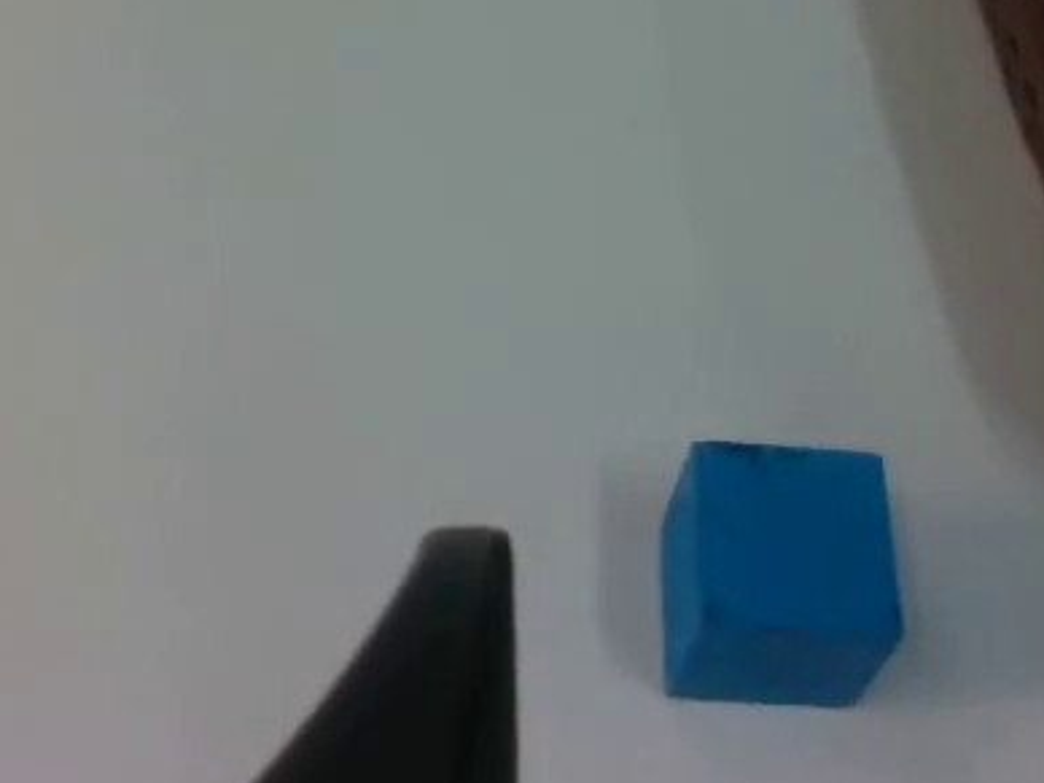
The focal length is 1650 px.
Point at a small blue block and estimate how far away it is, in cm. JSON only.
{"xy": [776, 539], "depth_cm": 40.7}
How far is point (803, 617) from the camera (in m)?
0.395
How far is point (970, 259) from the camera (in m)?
0.526
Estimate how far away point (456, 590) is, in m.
0.132
